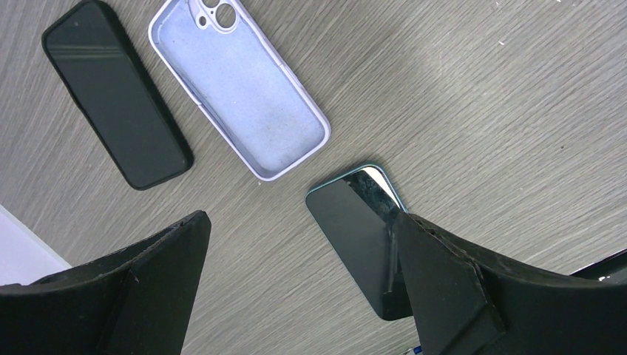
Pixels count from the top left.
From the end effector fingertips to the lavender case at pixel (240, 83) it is 14.4 cm.
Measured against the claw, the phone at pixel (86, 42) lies left.
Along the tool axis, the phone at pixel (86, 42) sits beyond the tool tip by 16.7 cm.
